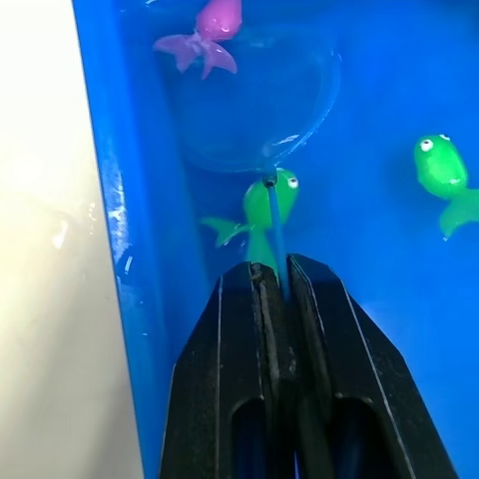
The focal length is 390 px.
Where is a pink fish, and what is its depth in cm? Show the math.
Position in the image: (204, 30)
Edge pixels: (159, 39), (229, 39)
Apparent span = 229 − 159 = 70 px
Actual span ≈ 2.8 cm
Depth = focal length × actual span ÷ apparent span = 390 × 2.8 ÷ 70 = 15.6 cm
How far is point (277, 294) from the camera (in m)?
0.076
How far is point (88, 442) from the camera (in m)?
0.152
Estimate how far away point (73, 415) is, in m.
0.154
